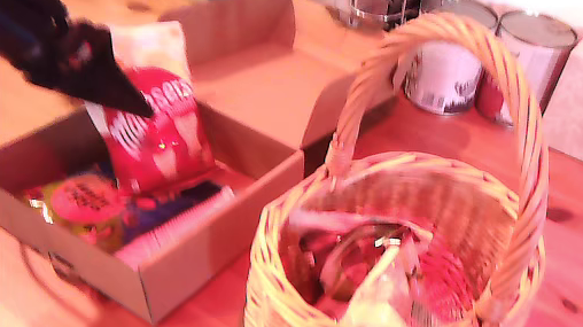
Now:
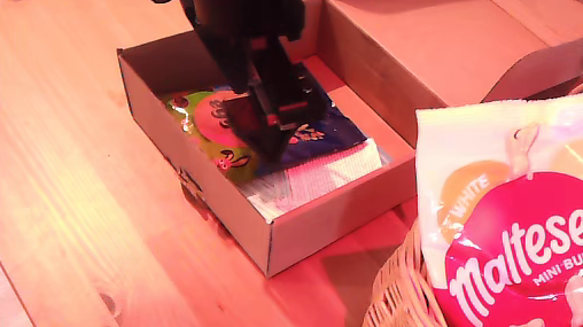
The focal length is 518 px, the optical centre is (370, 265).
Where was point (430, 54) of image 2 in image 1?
[258, 104]
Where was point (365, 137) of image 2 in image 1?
[220, 185]
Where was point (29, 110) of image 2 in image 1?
out of view
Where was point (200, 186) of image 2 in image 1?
[70, 263]
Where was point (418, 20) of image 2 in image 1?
[241, 80]
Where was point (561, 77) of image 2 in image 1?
[375, 99]
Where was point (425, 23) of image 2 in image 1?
[248, 82]
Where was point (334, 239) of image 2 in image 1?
[210, 275]
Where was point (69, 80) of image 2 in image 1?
out of view
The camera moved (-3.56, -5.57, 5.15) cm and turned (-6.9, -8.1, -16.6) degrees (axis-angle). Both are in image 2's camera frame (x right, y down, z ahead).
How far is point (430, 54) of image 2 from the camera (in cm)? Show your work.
Same point in image 1: (258, 104)
Lens distortion: small
Corrected for the turn = (258, 104) rotated by (6.9, 8.1, 16.6) degrees = (390, 20)
Disparity in x = 390 − 430 = -40 px
Pixels from centre = 390 − 370 = 20 px
Depth = (focal length × move right − pixels from centre × move ahead) ÷ disparity = (518 × (-3.56) − 20 × 5.15) ÷ (-40) = (-1844.08 − 103) ÷ (-40) = -1947.08 ÷ (-40) = 48.7 cm
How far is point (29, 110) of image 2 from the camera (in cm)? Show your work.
Same point in image 1: out of view, so can't triangulate
Depth by eye ≈ 42.9 cm
